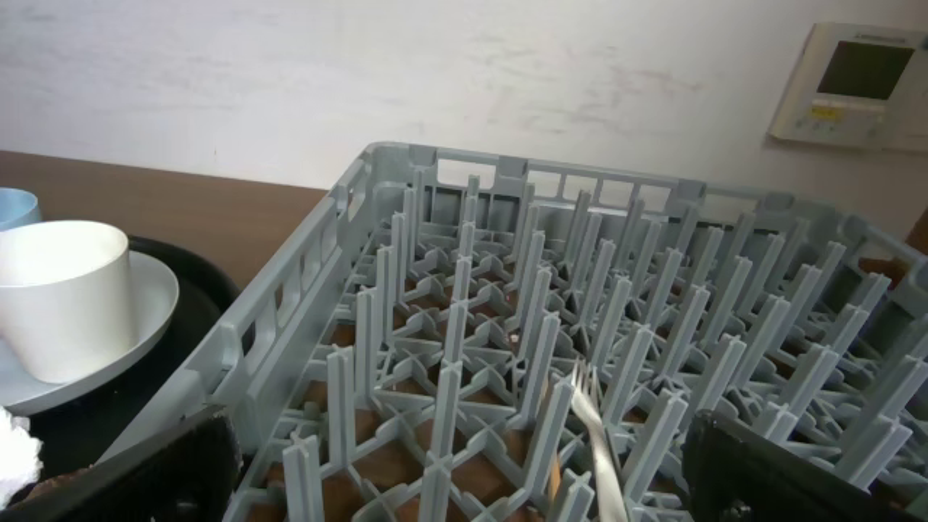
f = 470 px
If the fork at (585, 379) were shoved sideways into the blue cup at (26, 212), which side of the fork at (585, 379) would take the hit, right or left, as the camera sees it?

left

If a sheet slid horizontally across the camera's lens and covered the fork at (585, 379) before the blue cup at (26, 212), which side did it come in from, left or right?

right

